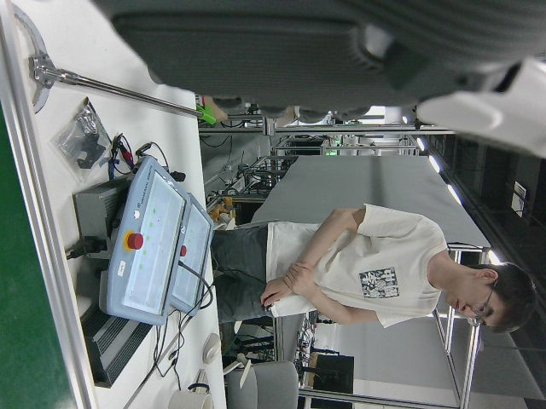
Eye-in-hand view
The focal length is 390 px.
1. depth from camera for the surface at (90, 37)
Around 68.7 centimetres.
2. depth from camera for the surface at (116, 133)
Around 78.6 centimetres.
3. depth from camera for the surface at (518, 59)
Around 7.2 centimetres.
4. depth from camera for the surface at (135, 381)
Around 89.2 centimetres.
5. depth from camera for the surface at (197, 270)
Around 103.3 centimetres.
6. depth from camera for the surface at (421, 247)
Around 124.4 centimetres.
